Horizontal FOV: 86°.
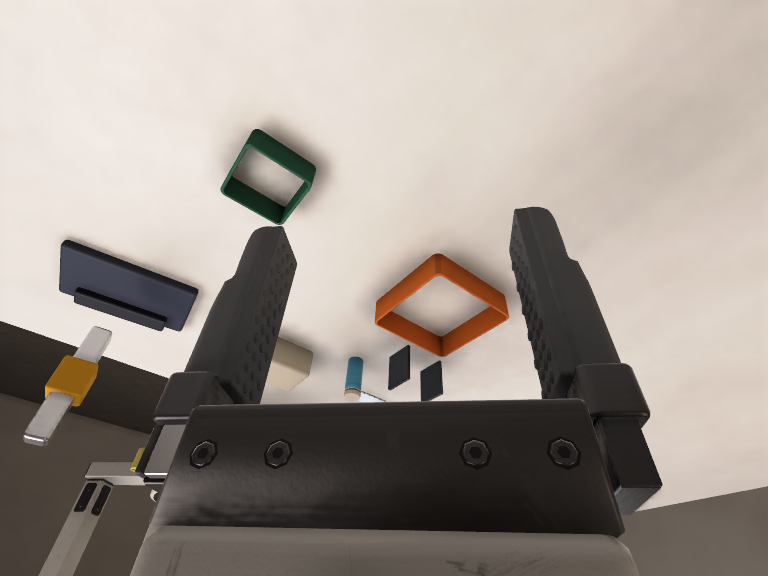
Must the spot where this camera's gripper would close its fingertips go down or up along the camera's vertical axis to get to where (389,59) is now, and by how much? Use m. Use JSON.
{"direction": "up", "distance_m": 0.146}

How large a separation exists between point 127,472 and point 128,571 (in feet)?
9.034

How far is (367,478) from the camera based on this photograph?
63 mm

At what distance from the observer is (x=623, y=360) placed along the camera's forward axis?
553mm

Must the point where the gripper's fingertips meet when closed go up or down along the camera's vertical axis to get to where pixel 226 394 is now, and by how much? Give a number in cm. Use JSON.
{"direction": "down", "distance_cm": 4.0}

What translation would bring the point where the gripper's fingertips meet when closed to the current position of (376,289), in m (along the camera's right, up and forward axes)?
(-0.013, -0.018, 0.342)

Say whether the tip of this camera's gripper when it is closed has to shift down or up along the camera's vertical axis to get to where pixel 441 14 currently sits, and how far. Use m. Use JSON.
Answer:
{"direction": "up", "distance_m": 0.163}

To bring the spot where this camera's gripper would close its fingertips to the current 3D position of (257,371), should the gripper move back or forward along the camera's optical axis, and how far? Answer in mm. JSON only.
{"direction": "back", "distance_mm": 27}

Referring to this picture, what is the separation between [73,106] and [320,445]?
0.390 metres

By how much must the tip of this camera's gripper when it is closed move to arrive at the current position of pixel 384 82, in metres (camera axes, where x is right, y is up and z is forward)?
(-0.004, 0.135, 0.174)

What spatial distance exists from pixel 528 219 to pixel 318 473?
86 mm

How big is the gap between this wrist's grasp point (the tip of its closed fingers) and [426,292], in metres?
0.345

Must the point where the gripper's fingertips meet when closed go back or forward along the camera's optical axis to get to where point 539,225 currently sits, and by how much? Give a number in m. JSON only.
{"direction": "back", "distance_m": 0.018}

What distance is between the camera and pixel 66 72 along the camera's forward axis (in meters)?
0.308

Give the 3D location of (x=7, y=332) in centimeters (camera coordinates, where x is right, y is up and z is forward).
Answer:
(-199.0, -23.5, 217.8)

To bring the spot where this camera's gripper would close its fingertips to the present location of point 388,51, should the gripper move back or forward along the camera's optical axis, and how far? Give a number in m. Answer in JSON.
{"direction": "forward", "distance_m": 0.158}

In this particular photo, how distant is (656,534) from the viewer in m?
2.335

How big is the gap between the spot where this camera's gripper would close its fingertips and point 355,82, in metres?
0.223

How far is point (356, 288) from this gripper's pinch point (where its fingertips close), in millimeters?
344

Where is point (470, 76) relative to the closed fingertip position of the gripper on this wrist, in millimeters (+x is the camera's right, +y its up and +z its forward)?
(58, 137, 168)
